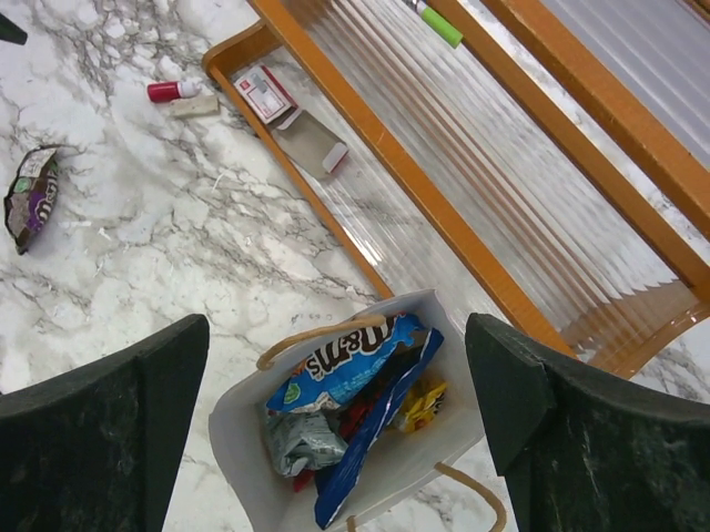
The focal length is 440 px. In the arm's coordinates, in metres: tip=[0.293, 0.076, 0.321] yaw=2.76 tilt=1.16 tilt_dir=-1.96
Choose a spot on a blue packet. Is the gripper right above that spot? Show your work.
Blue packet: pixel (341, 366)
Spot straight below the gripper: (336, 357)
Gap right in the picture ≈ 0.004 m
Gap up in the picture ≈ -0.006 m
Picture right, in the arm's axes = (cos(yaw), sin(yaw)) = (cos(2.76), sin(2.76)) = (-0.928, 0.372)
Picture up, in the arm's axes = (-sin(yaw), cos(yaw)) = (-0.372, -0.928)
Move = gap right × picture right + gap up × picture up = 0.004 × (-0.928, 0.372) + (-0.006) × (-0.372, -0.928) = (-0.001, 0.007) m
Target = tip + move = (0.293, 0.076) + (-0.001, 0.007) = (0.292, 0.083) m
Length of the move = √((-0.001)² + 0.007²) = 0.007 m
Lined up (within 0.02 m)? 0.007 < 0.02, so yes
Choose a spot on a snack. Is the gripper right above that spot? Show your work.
Snack: pixel (30, 196)
Spot straight below the gripper: (336, 357)
Gap right in the picture ≈ -0.311 m
Gap up in the picture ≈ 0.168 m
Picture right, in the arm's axes = (cos(yaw), sin(yaw)) = (cos(2.76), sin(2.76)) = (-0.928, 0.372)
Picture up, in the arm's axes = (-sin(yaw), cos(yaw)) = (-0.372, -0.928)
Move = gap right × picture right + gap up × picture up = -0.311 × (-0.928, 0.372) + 0.168 × (-0.372, -0.928) = (0.226, -0.272) m
Target = tip + move = (0.293, 0.076) + (0.226, -0.272) = (0.519, -0.196) m
Length of the move = √(0.226² + (-0.272)²) = 0.354 m
Lined up (within 0.02 m)? 0.354 ≥ 0.02, so no
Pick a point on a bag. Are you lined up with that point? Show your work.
Bag: pixel (403, 462)
Spot straight below the gripper: (336, 357)
Gap right in the picture ≈ 0.046 m
Gap up in the picture ≈ -0.069 m
Picture right, in the arm's axes = (cos(yaw), sin(yaw)) = (cos(2.76), sin(2.76)) = (-0.928, 0.372)
Picture up, in the arm's axes = (-sin(yaw), cos(yaw)) = (-0.372, -0.928)
Move = gap right × picture right + gap up × picture up = 0.046 × (-0.928, 0.372) + (-0.069) × (-0.372, -0.928) = (-0.017, 0.081) m
Target = tip + move = (0.293, 0.076) + (-0.017, 0.081) = (0.276, 0.157) m
Length of the move = √((-0.017)² + 0.081²) = 0.083 m
Lined up (within 0.02 m)? 0.083 ≥ 0.02, so no
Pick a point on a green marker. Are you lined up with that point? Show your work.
Green marker: pixel (437, 22)
Spot straight below the gripper: (336, 357)
Gap right in the picture ≈ 0.082 m
Gap up in the picture ≈ 0.267 m
Picture right, in the arm's axes = (cos(yaw), sin(yaw)) = (cos(2.76), sin(2.76)) = (-0.928, 0.372)
Picture up, in the arm's axes = (-sin(yaw), cos(yaw)) = (-0.372, -0.928)
Move = gap right × picture right + gap up × picture up = 0.082 × (-0.928, 0.372) + 0.267 × (-0.372, -0.928) = (-0.175, -0.217) m
Target = tip + move = (0.293, 0.076) + (-0.175, -0.217) = (0.118, -0.141) m
Length of the move = √((-0.175)² + (-0.217)²) = 0.279 m
Lined up (within 0.02 m)? 0.279 ≥ 0.02, so no
